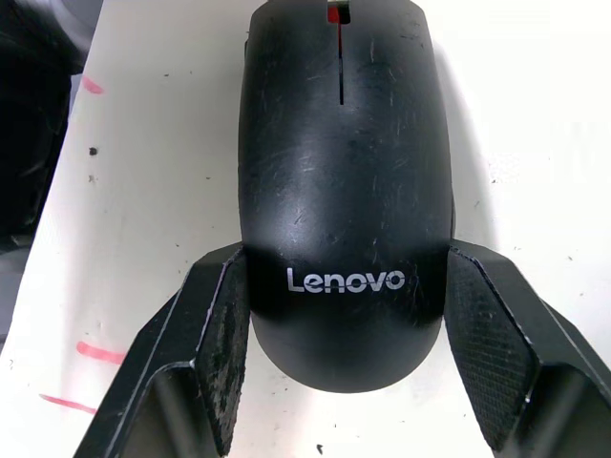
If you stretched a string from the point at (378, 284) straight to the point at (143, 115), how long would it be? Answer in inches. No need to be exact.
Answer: 4 in
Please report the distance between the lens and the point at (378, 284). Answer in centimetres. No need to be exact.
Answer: 8 cm
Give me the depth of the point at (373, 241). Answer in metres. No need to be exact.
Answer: 0.08 m
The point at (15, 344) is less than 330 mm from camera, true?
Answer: yes
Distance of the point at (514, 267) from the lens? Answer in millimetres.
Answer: 72 mm
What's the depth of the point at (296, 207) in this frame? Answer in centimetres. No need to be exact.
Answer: 8 cm
